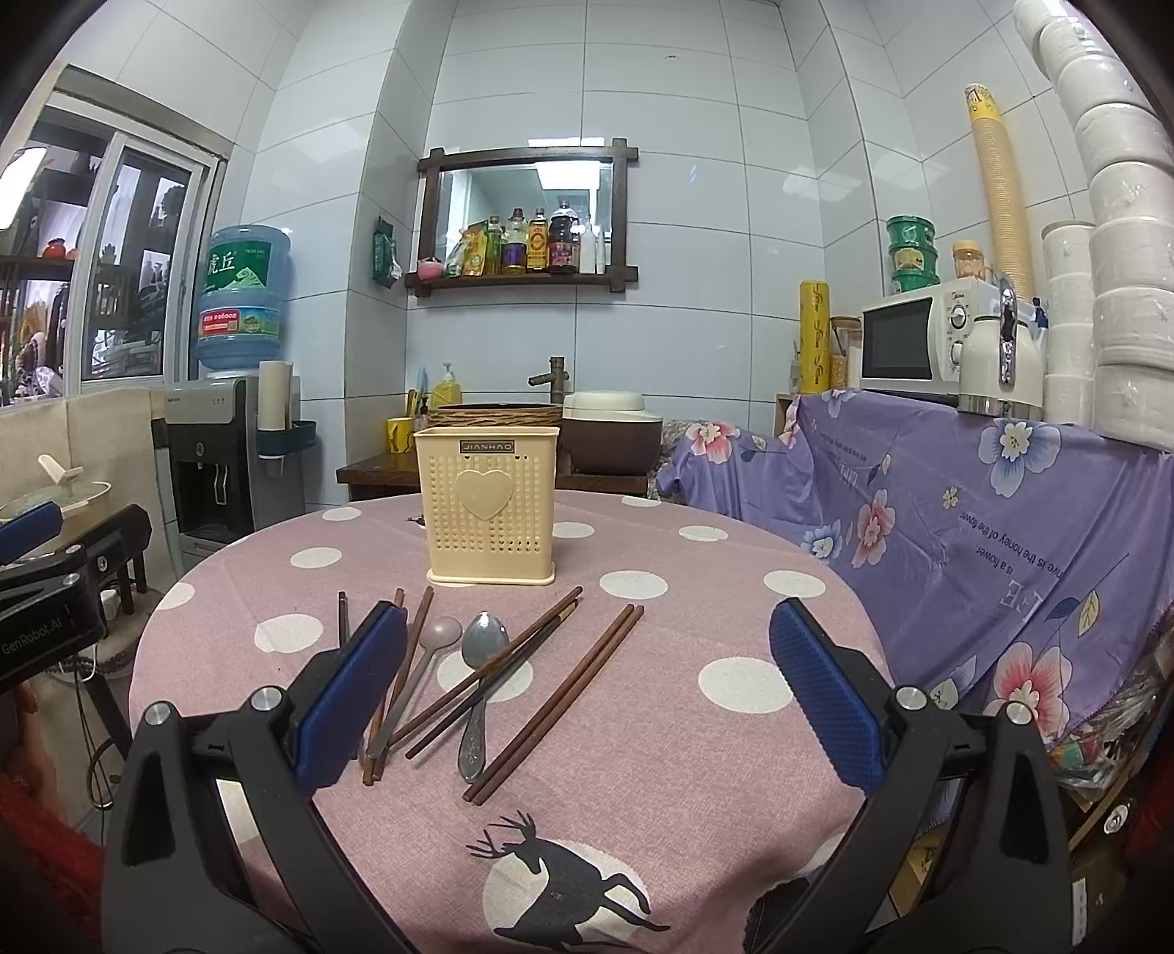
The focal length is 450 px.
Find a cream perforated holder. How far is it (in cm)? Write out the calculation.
Location: (489, 507)
Endpoints: (424, 503), (553, 506)
Apparent span = √((553 - 424)² + (506 - 503)²) = 129 px
Real span ≈ 12.8 cm
Depth = focal length × real span / apparent span = 450 × 12.8 / 129 = 44.7 cm
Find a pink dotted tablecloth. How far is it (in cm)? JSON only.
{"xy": [734, 771], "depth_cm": 19.8}
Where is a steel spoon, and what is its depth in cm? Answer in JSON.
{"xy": [484, 632], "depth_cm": 31.5}
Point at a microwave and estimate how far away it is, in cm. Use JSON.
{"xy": [918, 335], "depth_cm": 76.5}
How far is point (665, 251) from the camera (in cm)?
135.0
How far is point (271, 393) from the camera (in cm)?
85.2
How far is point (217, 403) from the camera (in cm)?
78.4
